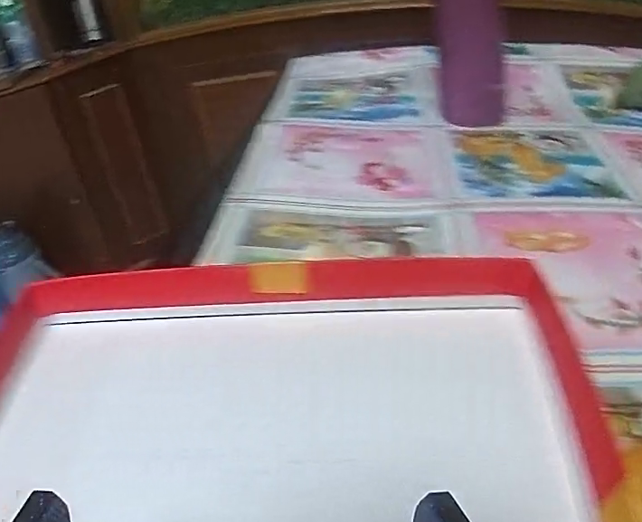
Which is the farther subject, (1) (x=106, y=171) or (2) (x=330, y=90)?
(1) (x=106, y=171)

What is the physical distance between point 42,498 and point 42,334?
20.0 cm

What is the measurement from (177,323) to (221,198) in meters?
0.14

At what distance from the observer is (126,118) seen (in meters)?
1.41

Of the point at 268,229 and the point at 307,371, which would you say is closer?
the point at 307,371

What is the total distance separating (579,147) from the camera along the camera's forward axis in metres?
0.43

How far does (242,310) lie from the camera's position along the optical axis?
0.27 metres

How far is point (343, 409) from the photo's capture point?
22.1cm

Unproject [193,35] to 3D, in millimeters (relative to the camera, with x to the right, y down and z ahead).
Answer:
(-301, -579, 1307)

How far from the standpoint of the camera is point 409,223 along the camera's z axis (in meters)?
0.35

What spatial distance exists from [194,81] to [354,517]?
136.4 centimetres

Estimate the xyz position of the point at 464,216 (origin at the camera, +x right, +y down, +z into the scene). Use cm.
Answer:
(9.3, -3.0, 35.3)

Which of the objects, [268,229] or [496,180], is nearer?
[268,229]

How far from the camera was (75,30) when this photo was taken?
1.39 meters

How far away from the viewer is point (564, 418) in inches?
8.15

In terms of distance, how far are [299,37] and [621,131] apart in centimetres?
98.2

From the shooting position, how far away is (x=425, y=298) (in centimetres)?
26.9
